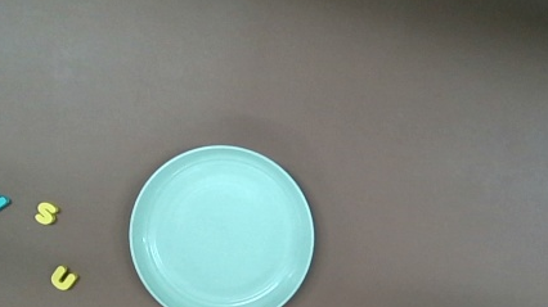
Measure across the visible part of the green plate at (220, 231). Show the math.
Actual size ≈ 19.7 cm
Edge pixels: (130, 236), (313, 236)
Size in pixels = 313 - 130 = 183 px
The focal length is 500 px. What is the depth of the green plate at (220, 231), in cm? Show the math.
Depth = focal length * actual size / size in pixels = 500 * 19.7 / 183 = 53.8 cm
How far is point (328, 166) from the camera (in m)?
0.552
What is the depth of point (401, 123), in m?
0.546
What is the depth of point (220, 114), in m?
0.545
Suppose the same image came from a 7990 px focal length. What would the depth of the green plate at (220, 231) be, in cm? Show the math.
Depth = focal length * actual size / size in pixels = 7990 * 19.7 / 183 = 860.1 cm
